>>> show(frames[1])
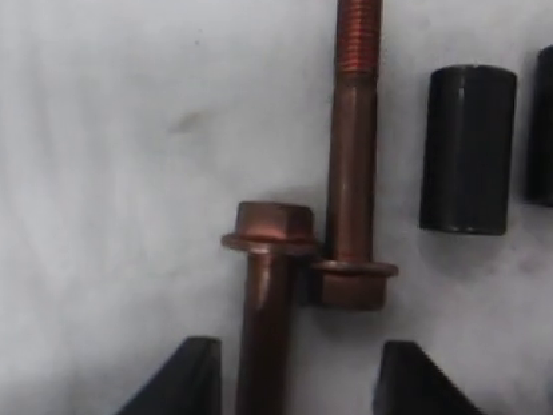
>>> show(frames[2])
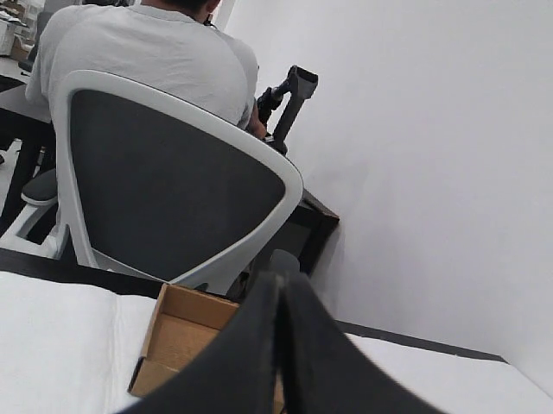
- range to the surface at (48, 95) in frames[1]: 13.9 centimetres
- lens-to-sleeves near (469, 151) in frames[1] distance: 13.5 centimetres
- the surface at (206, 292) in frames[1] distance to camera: 14.0 centimetres
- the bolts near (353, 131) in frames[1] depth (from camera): 13.7 centimetres
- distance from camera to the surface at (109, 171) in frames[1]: 13.9 centimetres
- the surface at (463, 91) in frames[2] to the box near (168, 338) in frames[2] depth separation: 71.7 centimetres
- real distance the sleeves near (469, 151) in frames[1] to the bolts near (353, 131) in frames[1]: 2.4 centimetres
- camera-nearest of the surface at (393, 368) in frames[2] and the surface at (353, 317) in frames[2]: The surface at (393, 368) in frames[2]
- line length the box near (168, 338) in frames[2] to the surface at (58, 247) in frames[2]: 55.5 centimetres
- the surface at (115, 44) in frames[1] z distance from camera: 14.1 centimetres
